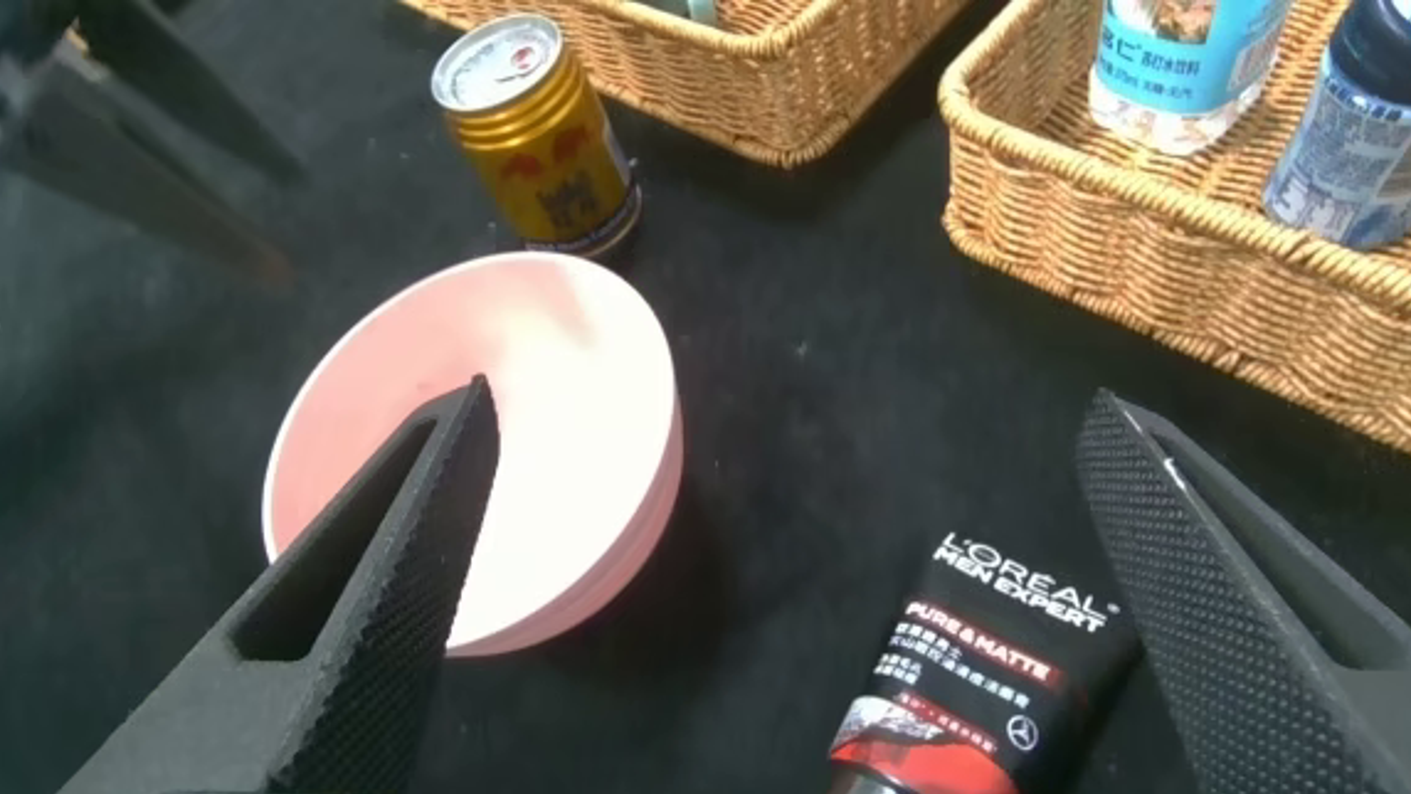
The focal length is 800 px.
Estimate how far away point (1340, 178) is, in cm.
26.2
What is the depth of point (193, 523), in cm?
37.3
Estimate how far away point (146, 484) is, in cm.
39.2
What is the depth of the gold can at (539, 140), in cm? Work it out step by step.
Real size ≈ 6.1 cm
Edge pixels: (478, 173), (603, 107)
Size in the image = sqrt((603 - 478)^2 + (173 - 107)^2) = 141 px
Distance from the camera = focal length * real size / size in the image = 800 * 6.1 / 141 = 34.6 cm
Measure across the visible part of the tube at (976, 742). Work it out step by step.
Real size ≈ 5.6 cm
Edge pixels: (866, 686), (1051, 780)
Size in the image = sqrt((1051 - 866)^2 + (780 - 686)^2) = 208 px
